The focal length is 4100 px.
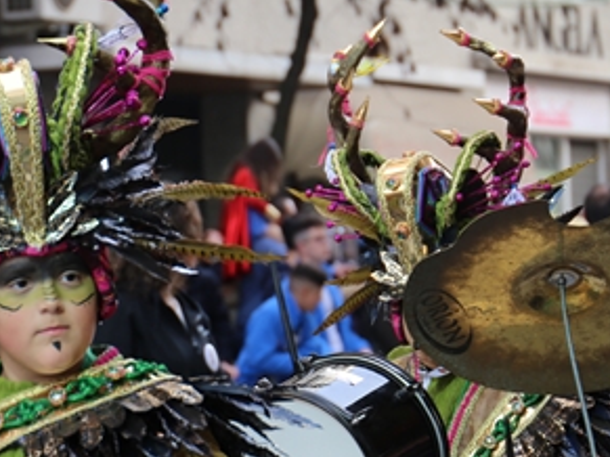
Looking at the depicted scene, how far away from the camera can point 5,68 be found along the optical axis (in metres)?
7.45

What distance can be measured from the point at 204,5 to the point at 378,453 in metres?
25.6

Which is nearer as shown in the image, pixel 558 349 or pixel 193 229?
pixel 558 349

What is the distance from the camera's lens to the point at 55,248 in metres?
7.12

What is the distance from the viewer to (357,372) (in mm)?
9783

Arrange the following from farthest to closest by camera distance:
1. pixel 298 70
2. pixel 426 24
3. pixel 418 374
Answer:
pixel 426 24
pixel 298 70
pixel 418 374

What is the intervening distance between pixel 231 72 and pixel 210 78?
1.61 feet

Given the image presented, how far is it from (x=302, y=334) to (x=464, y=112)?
23665 mm

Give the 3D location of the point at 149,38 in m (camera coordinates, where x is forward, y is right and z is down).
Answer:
(7.56, -0.29, -0.35)

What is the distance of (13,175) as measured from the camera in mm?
7195

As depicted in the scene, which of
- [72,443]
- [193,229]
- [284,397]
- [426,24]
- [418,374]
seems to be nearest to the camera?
[72,443]

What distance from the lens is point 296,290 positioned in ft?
62.1

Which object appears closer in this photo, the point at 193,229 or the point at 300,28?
the point at 193,229

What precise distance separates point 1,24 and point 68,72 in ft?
83.5

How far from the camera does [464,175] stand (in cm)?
1071

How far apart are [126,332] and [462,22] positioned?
85.4 feet

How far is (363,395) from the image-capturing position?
31.3 feet

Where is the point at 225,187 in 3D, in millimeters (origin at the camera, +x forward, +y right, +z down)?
(7695, -149, -77)

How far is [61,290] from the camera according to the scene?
7.14m

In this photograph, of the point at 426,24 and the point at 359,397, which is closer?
the point at 359,397

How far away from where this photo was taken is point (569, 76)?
4649 centimetres

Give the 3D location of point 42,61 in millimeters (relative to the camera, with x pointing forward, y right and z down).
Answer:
(31669, -2024, -1288)

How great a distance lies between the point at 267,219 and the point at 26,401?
49.1 ft
